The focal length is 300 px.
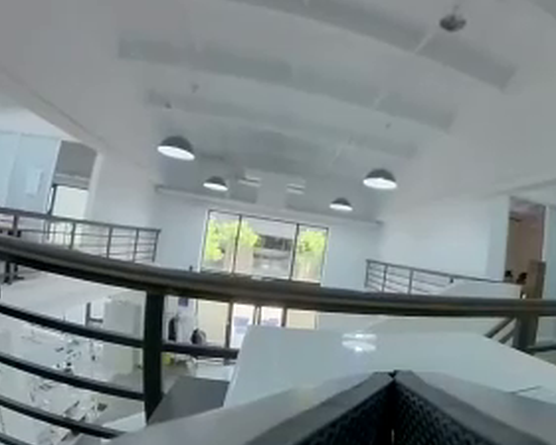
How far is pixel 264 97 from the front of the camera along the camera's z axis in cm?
546.0

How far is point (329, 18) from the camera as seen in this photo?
3.188 metres

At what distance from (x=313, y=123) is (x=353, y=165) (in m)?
1.626

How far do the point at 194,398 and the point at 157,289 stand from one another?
0.358 metres

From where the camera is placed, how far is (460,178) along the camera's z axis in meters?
4.172

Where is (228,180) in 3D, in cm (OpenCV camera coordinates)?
(-122.1, -100.3, 767.4)

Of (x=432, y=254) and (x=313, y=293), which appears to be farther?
(x=432, y=254)

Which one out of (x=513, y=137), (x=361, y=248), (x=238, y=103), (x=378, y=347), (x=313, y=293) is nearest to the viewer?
(x=378, y=347)

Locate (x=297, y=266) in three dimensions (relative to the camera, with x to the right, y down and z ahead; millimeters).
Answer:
(460, 1073, 7506)

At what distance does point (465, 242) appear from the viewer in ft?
14.173

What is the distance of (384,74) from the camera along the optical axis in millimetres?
4110

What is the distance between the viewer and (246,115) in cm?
590.2

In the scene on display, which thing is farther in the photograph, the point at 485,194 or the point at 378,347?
the point at 485,194

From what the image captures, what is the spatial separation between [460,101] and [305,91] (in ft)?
8.547

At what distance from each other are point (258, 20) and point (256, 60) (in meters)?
0.965

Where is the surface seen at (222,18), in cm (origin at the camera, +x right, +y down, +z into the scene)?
(-91.5, -269.0, 379.9)

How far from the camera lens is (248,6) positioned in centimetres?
346.2

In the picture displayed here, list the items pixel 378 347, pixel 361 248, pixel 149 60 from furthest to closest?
1. pixel 361 248
2. pixel 149 60
3. pixel 378 347

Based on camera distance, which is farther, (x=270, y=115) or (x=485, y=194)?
(x=270, y=115)

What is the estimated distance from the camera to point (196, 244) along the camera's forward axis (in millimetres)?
7490

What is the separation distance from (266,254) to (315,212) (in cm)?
157.5

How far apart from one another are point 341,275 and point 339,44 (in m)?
5.232

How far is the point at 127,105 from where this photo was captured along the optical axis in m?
5.555
